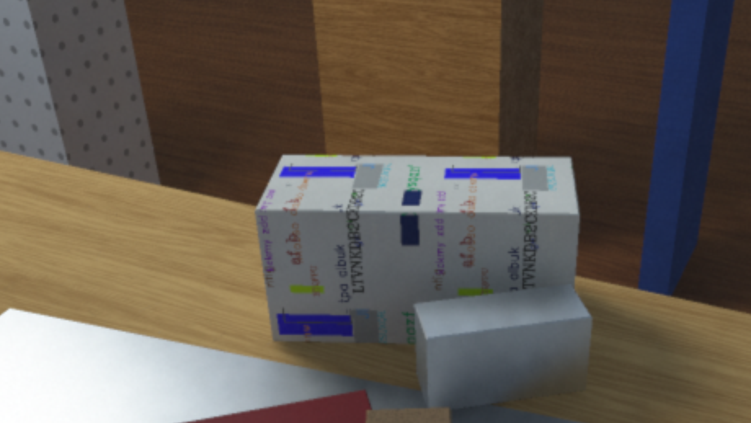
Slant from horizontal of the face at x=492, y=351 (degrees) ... 90°
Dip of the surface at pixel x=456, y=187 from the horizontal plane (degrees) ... 0°
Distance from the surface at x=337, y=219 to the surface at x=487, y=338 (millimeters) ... 105 mm
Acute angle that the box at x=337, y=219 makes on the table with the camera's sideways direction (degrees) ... 7°
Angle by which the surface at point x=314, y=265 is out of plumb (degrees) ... 0°
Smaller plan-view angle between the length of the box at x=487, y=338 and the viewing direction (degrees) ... 83°
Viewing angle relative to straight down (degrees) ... 63°
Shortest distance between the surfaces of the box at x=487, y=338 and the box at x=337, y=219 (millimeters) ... 8 mm
